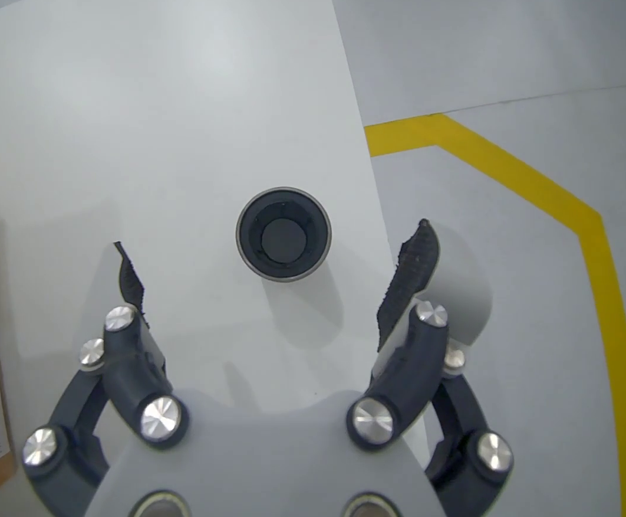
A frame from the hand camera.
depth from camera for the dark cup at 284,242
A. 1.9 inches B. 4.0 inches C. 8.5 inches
C
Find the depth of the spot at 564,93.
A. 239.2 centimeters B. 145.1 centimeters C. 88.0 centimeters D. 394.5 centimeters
C
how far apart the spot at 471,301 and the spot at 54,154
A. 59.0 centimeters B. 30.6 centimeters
B
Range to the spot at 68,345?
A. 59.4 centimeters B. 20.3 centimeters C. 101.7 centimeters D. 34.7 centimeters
B
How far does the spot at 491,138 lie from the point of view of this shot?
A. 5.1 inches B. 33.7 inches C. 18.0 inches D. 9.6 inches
B
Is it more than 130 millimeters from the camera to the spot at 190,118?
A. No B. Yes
B
